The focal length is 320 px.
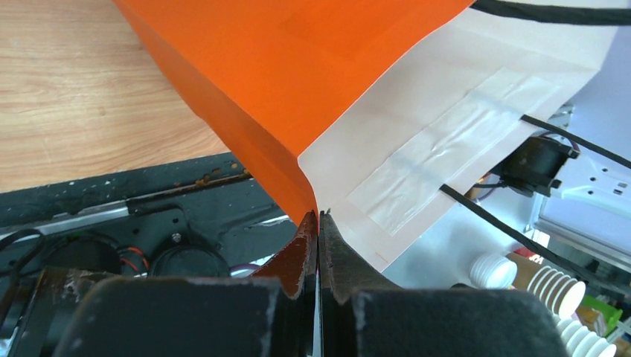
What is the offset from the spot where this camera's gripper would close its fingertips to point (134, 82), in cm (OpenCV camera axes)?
(-17.4, -11.0, 15.0)

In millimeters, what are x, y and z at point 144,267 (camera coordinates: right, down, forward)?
(-199, 97, 359)

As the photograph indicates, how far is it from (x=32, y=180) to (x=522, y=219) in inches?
35.72

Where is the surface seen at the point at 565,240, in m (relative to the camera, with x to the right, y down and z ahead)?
(0.601, 0.145, 0.783)

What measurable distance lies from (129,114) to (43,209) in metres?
0.126

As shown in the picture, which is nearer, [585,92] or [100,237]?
[100,237]

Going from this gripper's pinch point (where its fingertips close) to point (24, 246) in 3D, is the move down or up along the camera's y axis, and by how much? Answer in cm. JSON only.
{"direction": "down", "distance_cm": 4.4}

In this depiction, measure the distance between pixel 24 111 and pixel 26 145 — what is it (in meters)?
0.030

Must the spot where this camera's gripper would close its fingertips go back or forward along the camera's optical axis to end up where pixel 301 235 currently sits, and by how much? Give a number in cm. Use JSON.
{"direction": "back", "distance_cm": 3.9}

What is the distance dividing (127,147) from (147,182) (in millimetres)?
49

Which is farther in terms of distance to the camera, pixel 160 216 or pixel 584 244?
pixel 584 244

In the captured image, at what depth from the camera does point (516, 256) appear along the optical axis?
0.786 meters

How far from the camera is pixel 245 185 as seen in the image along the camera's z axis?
15.33 inches

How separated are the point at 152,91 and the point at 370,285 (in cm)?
31.3

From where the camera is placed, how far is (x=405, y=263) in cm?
60.9

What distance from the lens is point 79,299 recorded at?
0.220m

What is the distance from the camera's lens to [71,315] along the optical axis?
0.698 ft

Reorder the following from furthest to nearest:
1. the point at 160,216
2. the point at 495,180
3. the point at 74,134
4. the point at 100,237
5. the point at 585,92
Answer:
the point at 585,92 > the point at 495,180 > the point at 160,216 > the point at 100,237 > the point at 74,134

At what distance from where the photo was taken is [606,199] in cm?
42.9

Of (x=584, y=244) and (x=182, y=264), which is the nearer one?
(x=182, y=264)

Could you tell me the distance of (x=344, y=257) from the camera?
0.302 feet

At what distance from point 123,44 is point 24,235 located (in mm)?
201

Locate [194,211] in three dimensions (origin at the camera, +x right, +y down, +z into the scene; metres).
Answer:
(-0.146, 0.035, 0.369)

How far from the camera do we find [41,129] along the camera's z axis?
278mm

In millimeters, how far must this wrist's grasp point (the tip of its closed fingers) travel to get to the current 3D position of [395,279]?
510

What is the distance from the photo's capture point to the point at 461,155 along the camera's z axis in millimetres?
194

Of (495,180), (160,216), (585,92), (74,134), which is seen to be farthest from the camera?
(585,92)
